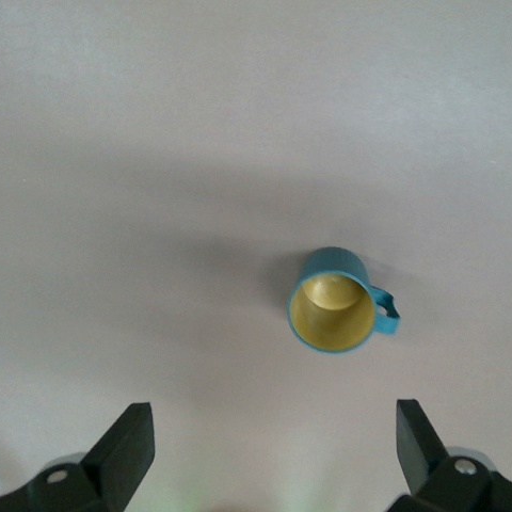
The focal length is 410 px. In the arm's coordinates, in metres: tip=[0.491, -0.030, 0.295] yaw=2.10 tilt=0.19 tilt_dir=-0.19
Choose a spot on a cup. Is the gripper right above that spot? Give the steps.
Cup: pixel (334, 315)
Where the gripper would land: (324, 243)
Offset right in the image ≈ 0.013 m
Offset up in the image ≈ -0.076 m
Image right, in the arm's axes = (cos(yaw), sin(yaw)) = (cos(2.10), sin(2.10)) = (-0.505, 0.863)
Image up, in the arm's axes = (-sin(yaw), cos(yaw)) = (-0.863, -0.505)
Move = offset right * image right + offset up * image up = 0.013 * (-0.505, 0.863) + (-0.076) * (-0.863, -0.505) = (0.059, 0.050) m
Target = tip + move = (0.491, -0.030) + (0.059, 0.050) = (0.550, 0.020) m
Distance to move = sqrt(0.059^2 + 0.050^2) = 0.077 m
Lined up (within 0.02 m)? 0.077 >= 0.02, so no
